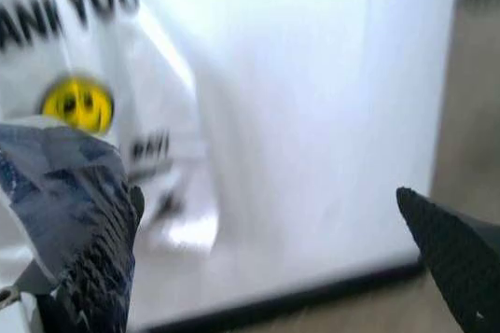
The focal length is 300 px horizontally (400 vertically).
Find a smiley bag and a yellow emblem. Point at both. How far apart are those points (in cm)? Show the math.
Smiley bag: at (60, 43), depth ≈ 35.9 cm
Yellow emblem: at (76, 100), depth ≈ 38.3 cm
Offset across the image ≈ 4.7 cm
Depth offset = 38.3 - 35.9 = 2.4 cm
Total distance = sqrt(offset across the image^2 + depth offset^2) = sqrt(4.7^2 + 2.4^2) = 5.3 cm
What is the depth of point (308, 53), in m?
0.401
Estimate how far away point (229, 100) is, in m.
0.413
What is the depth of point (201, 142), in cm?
38.1
